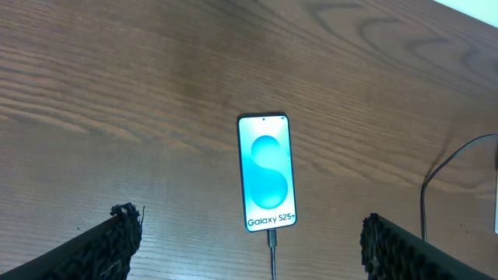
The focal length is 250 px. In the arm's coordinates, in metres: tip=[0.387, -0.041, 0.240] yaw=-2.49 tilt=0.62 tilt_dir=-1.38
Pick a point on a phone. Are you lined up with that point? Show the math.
Phone: at (263, 127)
Where the gripper would land if lowered straight down: (193, 181)
Gap right in the image ≈ 0.093 m
Gap up in the image ≈ 0.074 m
Image right, in the arm's axes = (cos(yaw), sin(yaw)) = (cos(-2.49), sin(-2.49)) = (-0.795, -0.606)
Image up, in the arm's axes = (-sin(yaw), cos(yaw)) = (0.606, -0.795)
Move = gap right × image right + gap up × image up = 0.093 × (-0.795, -0.606) + 0.074 × (0.606, -0.795) = (-0.029, -0.115) m
Target = tip + move = (0.387, -0.041) + (-0.029, -0.115) = (0.358, -0.156) m
Distance to move = √((-0.029)² + (-0.115)²) = 0.119 m
Lined up (within 0.02 m)? 0.119 ≥ 0.02, so no
